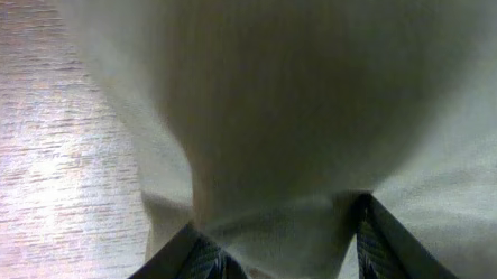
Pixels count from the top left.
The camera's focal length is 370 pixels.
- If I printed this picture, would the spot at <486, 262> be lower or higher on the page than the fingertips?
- lower
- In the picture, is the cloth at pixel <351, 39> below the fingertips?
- no
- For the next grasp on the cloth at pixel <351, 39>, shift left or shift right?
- right
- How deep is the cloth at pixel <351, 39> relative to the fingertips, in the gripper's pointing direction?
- 0.021 meters
